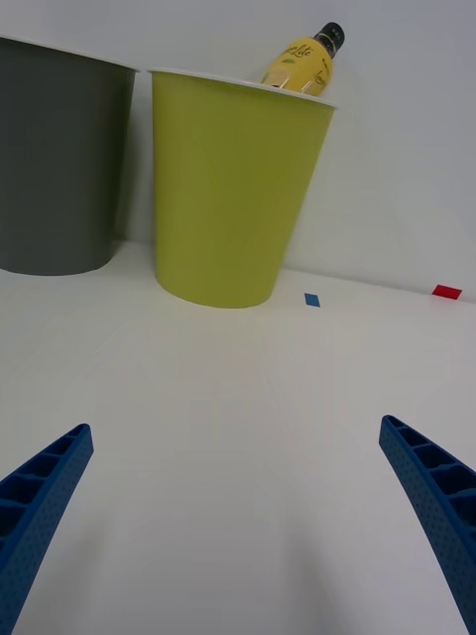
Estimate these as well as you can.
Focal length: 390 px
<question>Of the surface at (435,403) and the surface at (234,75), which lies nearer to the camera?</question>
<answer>surface at (435,403)</answer>
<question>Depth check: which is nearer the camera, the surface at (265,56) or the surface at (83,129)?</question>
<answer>surface at (83,129)</answer>
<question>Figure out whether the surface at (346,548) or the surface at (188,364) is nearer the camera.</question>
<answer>surface at (346,548)</answer>
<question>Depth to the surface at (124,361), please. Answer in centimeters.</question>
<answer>33.9</answer>
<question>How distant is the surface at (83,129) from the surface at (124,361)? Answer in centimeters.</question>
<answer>24.0</answer>
